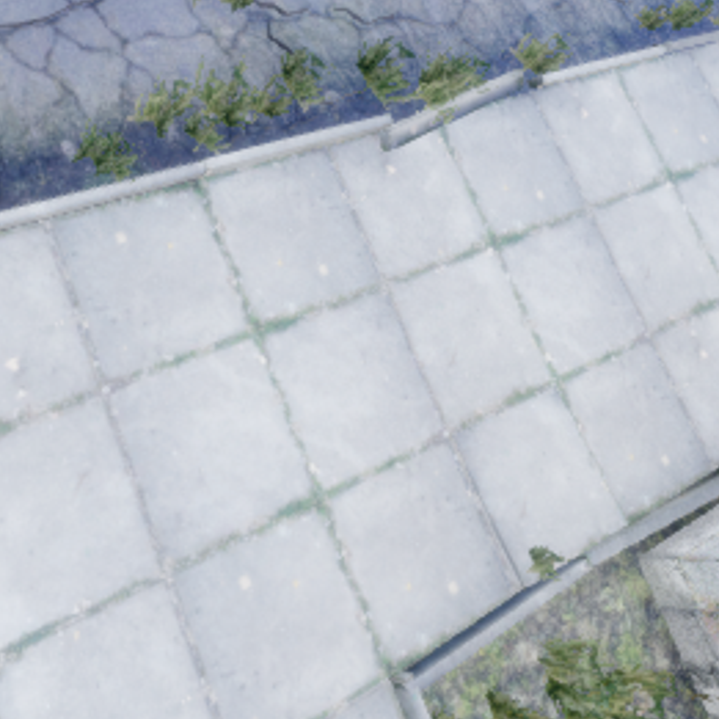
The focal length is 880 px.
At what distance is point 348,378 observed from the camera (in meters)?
5.60

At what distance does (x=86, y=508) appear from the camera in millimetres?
4648

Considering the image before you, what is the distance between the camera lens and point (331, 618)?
529 centimetres

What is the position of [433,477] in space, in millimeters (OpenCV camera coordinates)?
(397, 658, 5796)

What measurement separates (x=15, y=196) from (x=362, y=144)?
7.94 ft

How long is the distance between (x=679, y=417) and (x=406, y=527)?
246 cm

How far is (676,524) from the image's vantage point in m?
6.75

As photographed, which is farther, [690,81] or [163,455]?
[690,81]

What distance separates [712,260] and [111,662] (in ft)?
17.8

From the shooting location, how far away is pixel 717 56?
26.8 feet

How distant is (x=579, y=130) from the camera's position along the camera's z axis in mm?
7076

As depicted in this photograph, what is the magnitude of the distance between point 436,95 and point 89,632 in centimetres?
408

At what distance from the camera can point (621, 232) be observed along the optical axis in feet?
23.2

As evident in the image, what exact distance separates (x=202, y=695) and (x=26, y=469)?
1446mm

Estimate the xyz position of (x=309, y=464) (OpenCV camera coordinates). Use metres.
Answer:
(-0.33, 0.56, 5.37)

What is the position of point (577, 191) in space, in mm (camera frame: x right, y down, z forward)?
(1597, -1324, 6925)

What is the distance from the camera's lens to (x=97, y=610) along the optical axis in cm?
461

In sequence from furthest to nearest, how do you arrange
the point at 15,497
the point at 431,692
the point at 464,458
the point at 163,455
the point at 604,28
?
the point at 604,28
the point at 464,458
the point at 431,692
the point at 163,455
the point at 15,497

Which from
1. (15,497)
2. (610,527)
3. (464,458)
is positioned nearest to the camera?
(15,497)

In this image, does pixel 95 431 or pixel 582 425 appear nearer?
pixel 95 431

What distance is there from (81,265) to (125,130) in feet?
2.99

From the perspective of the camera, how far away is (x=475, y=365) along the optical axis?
612 cm

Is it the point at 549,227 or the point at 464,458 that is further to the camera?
the point at 549,227
